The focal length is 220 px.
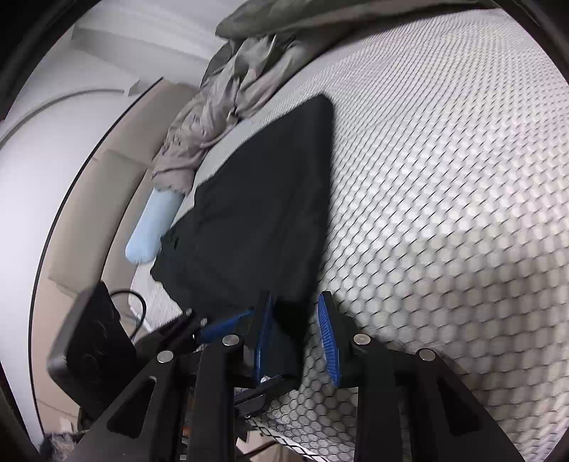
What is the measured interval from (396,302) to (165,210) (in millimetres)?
1000

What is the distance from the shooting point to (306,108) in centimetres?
27.1

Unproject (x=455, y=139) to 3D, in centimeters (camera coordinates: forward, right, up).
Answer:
(12.2, 12.6, 8.0)

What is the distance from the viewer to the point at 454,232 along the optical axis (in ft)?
0.351

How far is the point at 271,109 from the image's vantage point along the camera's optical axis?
52.2 cm

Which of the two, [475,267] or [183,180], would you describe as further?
[183,180]

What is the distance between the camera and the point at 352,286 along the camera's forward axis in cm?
14.8

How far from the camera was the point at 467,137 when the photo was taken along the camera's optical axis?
0.374 feet

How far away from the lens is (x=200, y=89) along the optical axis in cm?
91.3

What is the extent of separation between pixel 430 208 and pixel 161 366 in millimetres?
169

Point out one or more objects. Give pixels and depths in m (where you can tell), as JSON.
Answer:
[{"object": "light blue bolster", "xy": [153, 227], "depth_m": 0.834}, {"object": "pants", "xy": [263, 199]}]

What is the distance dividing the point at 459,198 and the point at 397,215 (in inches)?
1.88

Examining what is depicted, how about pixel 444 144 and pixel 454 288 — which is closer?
pixel 454 288

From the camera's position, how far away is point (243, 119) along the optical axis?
0.703 metres

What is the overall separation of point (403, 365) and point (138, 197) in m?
1.520

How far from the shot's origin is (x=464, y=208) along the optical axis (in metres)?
0.106

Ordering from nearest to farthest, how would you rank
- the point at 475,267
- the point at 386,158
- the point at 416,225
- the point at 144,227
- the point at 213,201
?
the point at 475,267
the point at 416,225
the point at 386,158
the point at 213,201
the point at 144,227

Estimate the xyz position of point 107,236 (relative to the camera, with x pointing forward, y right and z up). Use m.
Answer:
(0.963, -1.106, 0.041)
